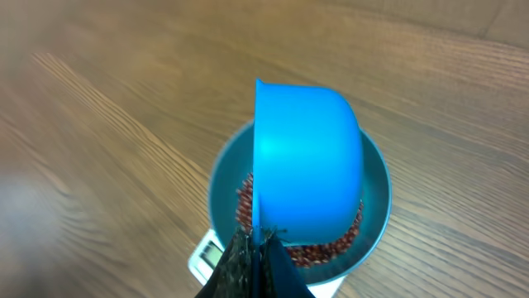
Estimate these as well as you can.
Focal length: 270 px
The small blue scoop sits 0.043 meters from the gripper's fingertips.
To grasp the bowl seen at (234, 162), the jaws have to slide left.
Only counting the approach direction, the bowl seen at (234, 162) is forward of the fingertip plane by 0.190 meters.
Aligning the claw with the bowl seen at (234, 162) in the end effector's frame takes 0.032 meters to the left and 0.067 meters down.
